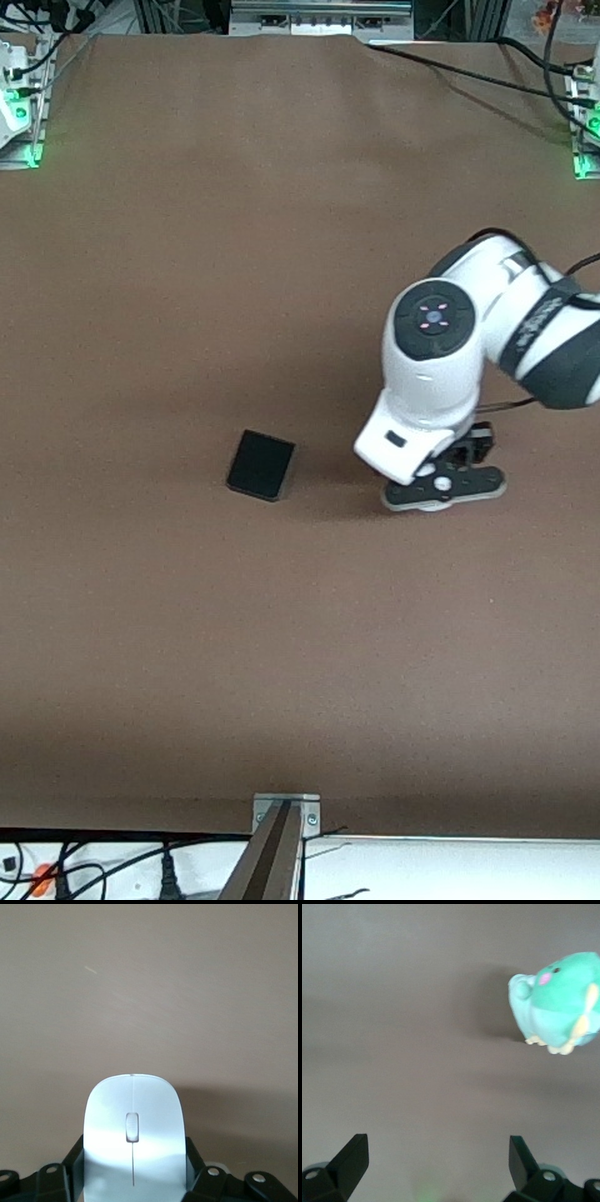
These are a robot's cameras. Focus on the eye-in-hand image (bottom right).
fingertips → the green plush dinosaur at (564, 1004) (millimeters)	229
